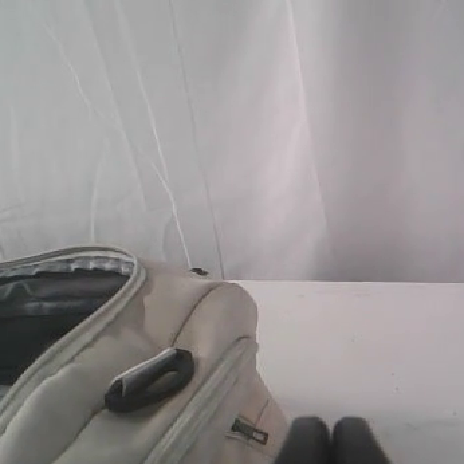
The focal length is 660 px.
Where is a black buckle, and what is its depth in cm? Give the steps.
Position in the image: (162, 376)
Endpoints: (106, 406), (193, 359)
Apparent span = √((193 - 106)² + (406 - 359)²) = 99 px
Physical span ≈ 4.8 cm
Distance from the camera = focal length × physical span / apparent span = 660 × 4.8 / 99 = 32.0 cm
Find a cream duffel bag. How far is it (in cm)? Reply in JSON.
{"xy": [87, 425], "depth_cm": 29.9}
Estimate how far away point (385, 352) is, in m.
0.673
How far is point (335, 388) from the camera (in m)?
0.624
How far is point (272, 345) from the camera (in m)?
0.711
